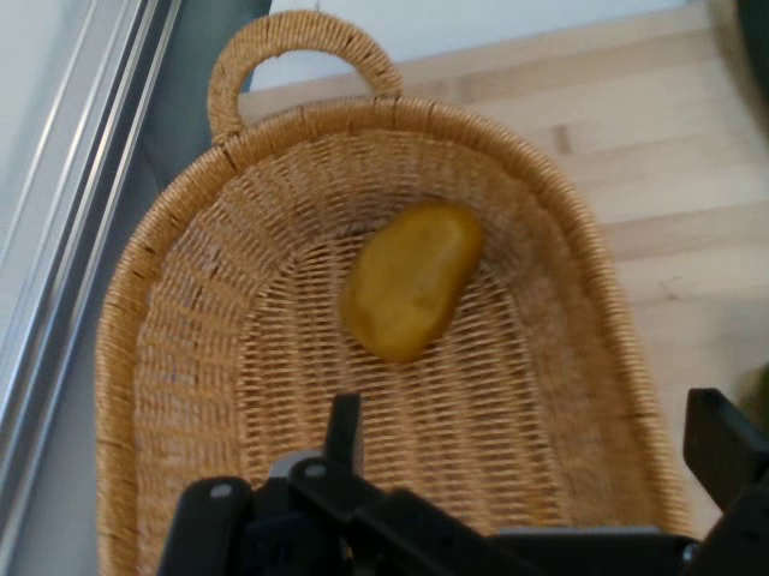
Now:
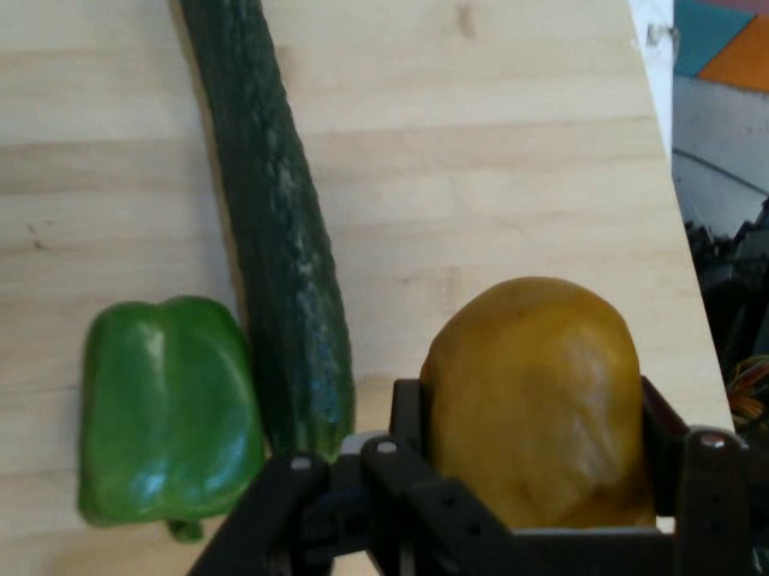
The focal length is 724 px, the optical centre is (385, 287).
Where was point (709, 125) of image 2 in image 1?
out of view
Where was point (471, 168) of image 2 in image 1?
out of view
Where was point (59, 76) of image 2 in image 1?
[659, 161]
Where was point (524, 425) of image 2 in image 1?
out of view
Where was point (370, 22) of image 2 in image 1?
out of view
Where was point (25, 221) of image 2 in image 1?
[656, 278]
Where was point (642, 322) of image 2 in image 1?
out of view
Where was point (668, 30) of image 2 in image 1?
out of view
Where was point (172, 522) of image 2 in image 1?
out of view
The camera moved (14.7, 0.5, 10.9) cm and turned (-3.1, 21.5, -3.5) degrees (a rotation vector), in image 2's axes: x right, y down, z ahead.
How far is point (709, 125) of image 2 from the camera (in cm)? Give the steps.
In image 1: out of view, so can't triangulate
Depth by eye ~ 113.8 cm
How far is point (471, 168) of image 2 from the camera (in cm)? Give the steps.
In image 1: out of view, so can't triangulate
Depth by eye ~ 35.3 cm
